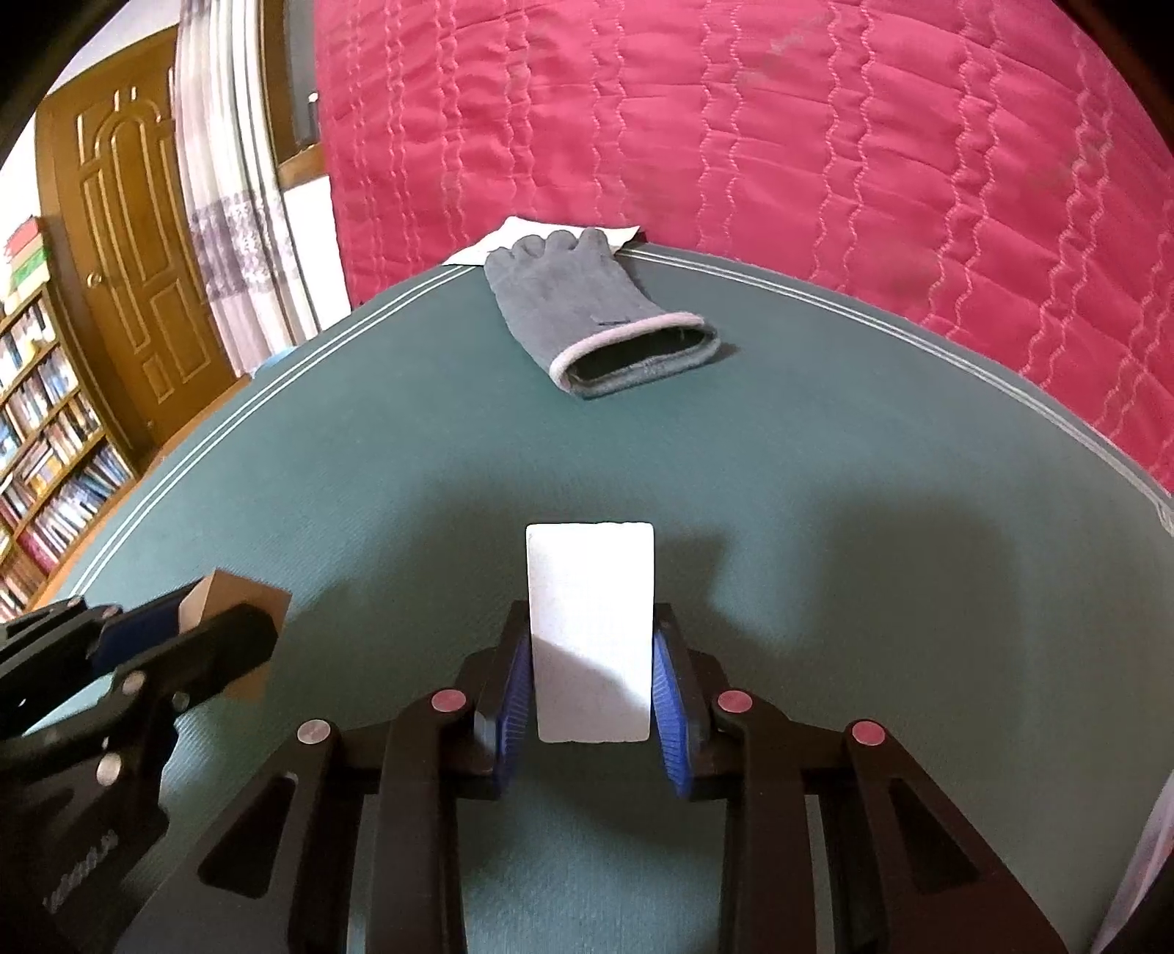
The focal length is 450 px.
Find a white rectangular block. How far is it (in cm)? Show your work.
Position in the image: (591, 632)
Opposite edges: (531, 633), (652, 632)
Span in the image = sqrt((652 - 531)^2 + (633 - 632)^2) = 121 px
Actual span: about 2.8 cm
Distance = focal length * actual span / span in the image = 450 * 2.8 / 121 = 10.4 cm
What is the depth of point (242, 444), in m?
0.21
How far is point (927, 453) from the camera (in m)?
0.17
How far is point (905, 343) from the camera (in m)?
0.24
